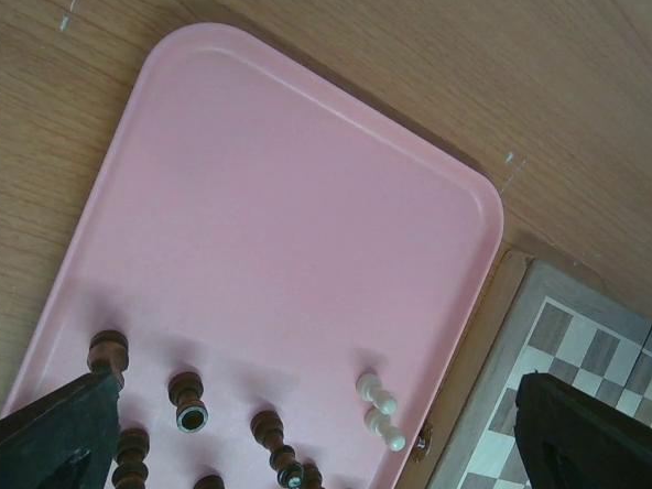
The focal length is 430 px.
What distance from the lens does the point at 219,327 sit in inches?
8.64

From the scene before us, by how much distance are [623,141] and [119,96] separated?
0.34 metres

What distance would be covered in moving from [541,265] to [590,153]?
0.330 ft

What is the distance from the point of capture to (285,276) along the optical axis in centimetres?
23.0

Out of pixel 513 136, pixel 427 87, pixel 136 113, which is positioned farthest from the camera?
pixel 513 136

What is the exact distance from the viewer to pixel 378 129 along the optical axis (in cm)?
23.3

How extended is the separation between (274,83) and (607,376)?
0.31 meters

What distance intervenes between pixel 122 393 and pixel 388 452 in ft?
0.55

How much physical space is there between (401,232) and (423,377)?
0.10 m

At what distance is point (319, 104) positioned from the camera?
0.22m

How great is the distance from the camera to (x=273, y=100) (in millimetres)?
210

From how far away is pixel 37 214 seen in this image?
18.0cm

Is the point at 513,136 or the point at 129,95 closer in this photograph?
the point at 129,95

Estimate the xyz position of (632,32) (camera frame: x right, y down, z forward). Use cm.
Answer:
(21.4, -14.8, 30.4)

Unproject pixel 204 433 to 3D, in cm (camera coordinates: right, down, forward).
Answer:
(-6.5, 10.0, 22.6)

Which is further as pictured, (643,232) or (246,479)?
(643,232)

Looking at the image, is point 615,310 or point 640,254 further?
point 640,254

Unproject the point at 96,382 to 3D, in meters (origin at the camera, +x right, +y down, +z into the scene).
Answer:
(-0.047, 0.028, 0.086)

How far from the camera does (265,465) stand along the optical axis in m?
0.24

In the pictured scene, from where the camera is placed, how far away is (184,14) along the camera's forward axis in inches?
7.47

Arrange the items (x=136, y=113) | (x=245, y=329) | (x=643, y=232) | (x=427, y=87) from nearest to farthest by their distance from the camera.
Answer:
(x=136, y=113) < (x=245, y=329) < (x=427, y=87) < (x=643, y=232)

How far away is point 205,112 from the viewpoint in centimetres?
19.8

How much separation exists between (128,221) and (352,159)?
0.12 m
